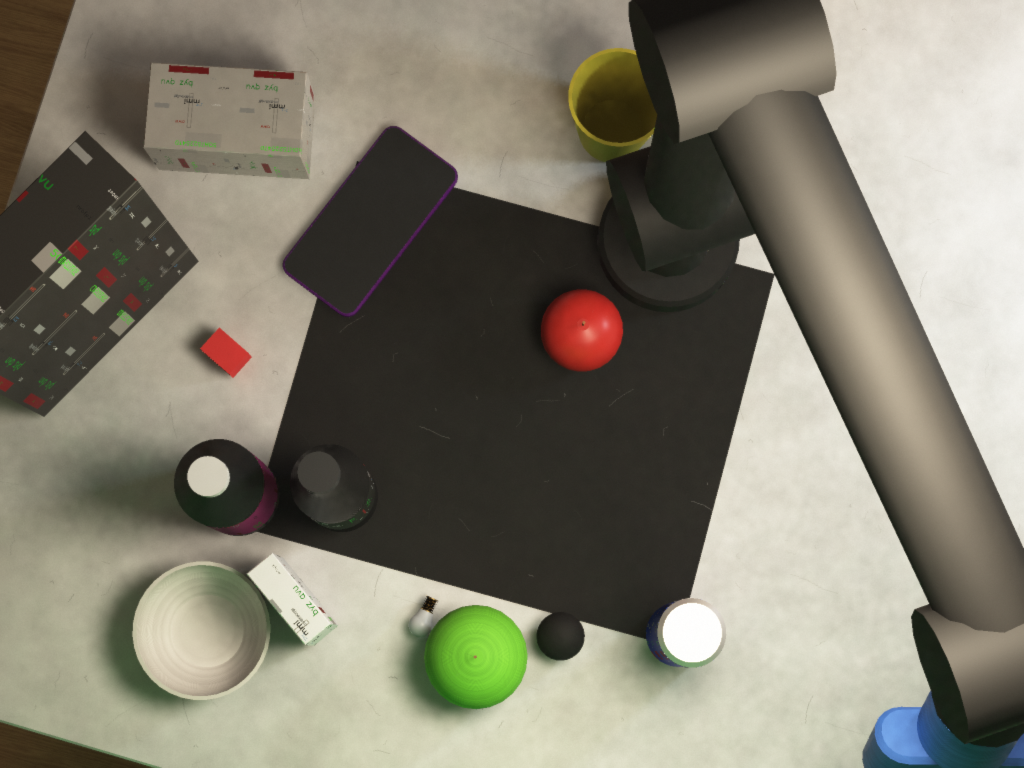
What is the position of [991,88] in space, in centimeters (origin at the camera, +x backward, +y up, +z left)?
(-178.1, 25.5, -41.3)

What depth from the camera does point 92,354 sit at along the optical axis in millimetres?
1710

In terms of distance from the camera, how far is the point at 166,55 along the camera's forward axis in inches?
70.09

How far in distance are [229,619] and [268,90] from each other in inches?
17.23

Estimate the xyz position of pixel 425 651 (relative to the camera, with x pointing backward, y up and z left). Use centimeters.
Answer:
(-166.9, -21.6, 7.0)

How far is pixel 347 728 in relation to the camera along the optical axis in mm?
1707

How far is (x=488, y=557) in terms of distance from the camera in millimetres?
1725

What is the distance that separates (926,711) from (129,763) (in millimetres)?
1343

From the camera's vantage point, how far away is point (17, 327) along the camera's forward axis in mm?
1493

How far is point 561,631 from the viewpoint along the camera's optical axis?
167.8 cm

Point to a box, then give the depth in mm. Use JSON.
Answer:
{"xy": [229, 120], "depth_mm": 1690}

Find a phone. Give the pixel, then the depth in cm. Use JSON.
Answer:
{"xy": [370, 221], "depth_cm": 175.3}

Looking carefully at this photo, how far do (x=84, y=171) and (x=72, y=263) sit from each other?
6.9 cm

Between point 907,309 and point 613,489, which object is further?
point 613,489

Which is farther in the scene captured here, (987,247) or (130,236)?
(987,247)

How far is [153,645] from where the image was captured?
1.697m

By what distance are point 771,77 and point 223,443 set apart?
591 mm

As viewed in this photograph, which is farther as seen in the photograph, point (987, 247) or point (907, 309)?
point (987, 247)

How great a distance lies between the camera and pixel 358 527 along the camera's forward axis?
5.651 ft
